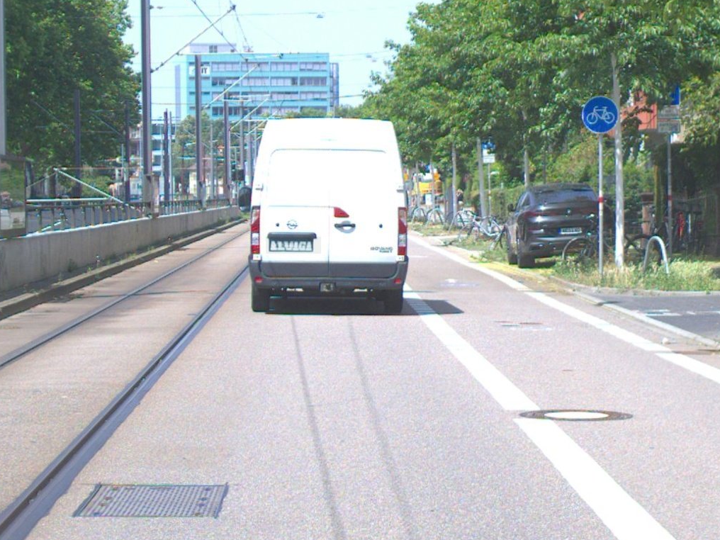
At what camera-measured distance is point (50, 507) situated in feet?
39.5

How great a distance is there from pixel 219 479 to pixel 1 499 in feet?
4.55

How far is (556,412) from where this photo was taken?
56.3 ft

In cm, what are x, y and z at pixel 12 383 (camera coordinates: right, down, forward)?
(-281, 92, 1964)

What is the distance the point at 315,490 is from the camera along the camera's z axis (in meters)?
12.6

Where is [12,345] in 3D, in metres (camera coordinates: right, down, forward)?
(-3.50, 0.75, 24.47)

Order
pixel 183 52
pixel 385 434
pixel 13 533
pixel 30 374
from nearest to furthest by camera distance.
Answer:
pixel 13 533
pixel 385 434
pixel 30 374
pixel 183 52

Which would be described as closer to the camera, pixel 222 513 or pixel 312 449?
pixel 222 513

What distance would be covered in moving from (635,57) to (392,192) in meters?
11.3

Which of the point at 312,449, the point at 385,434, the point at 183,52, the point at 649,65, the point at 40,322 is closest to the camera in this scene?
the point at 312,449

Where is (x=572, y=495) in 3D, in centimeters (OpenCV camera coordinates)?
(110, 116, 1256)

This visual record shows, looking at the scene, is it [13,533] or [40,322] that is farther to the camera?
[40,322]

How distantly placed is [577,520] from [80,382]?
8409 millimetres

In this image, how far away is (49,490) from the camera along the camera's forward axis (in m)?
12.8

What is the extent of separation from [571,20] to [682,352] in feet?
60.0

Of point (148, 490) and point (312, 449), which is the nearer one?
point (148, 490)

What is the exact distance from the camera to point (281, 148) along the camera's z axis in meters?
30.1

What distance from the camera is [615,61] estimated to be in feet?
158

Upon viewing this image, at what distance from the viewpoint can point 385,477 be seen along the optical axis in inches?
517

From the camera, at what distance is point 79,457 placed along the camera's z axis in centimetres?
1433

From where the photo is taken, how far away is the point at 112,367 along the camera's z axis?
832 inches

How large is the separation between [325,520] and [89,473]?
2.24 m

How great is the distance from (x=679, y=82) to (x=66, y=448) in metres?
29.3
